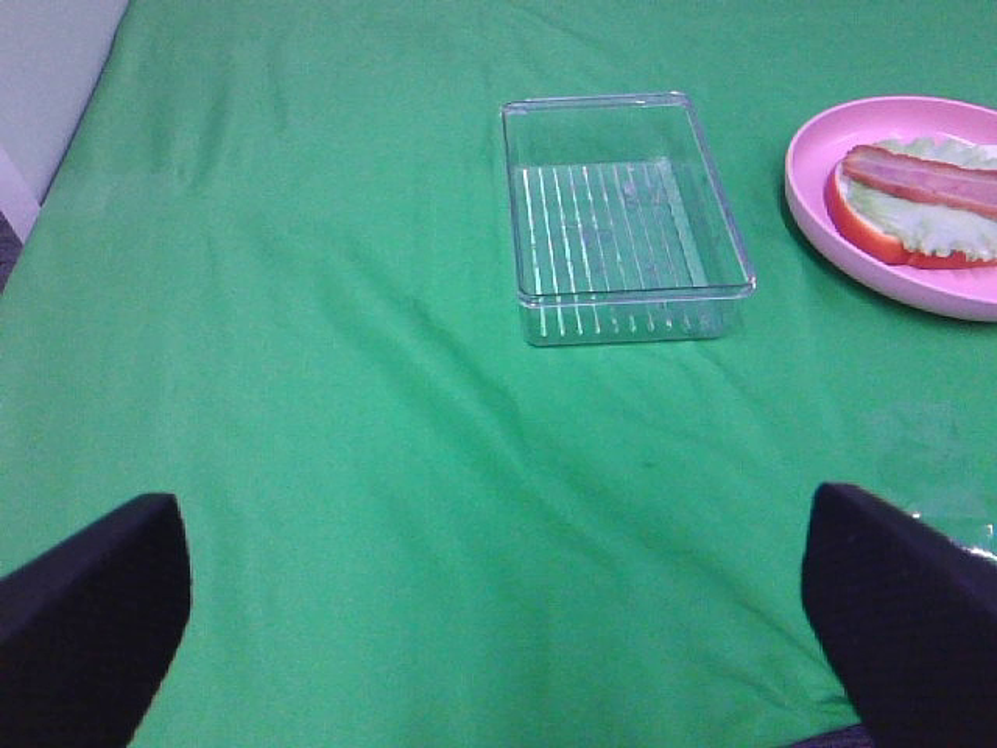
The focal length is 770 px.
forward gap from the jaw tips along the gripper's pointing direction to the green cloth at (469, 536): 223 millimeters
